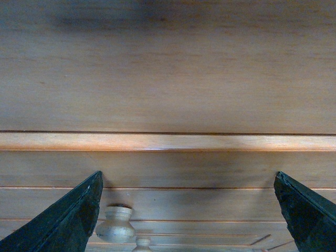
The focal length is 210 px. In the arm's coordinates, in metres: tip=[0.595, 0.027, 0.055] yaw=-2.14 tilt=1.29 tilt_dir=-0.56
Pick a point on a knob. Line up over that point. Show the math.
Knob: at (116, 225)
Going straight down, the gripper lands at: (184, 175)
Gap right in the image ≈ -0.038 m
Gap up in the image ≈ -0.010 m
Image right, in the arm's axes = (cos(yaw), sin(yaw)) = (cos(-2.14), sin(-2.14)) = (-0.539, -0.842)
Image up, in the arm's axes = (-sin(yaw), cos(yaw)) = (0.842, -0.539)
Move = gap right · image right + gap up · image up = -0.038 · (-0.539, -0.842) + (-0.010) · (0.842, -0.539) = (0.012, 0.037) m
New position = tip + move = (0.595, 0.027) + (0.012, 0.037) = (0.607, 0.064) m
Distance to move = √(0.012² + 0.037²) = 0.039 m
Lined up before moving (within 0.02 m)? 0.039 ≥ 0.02, so no
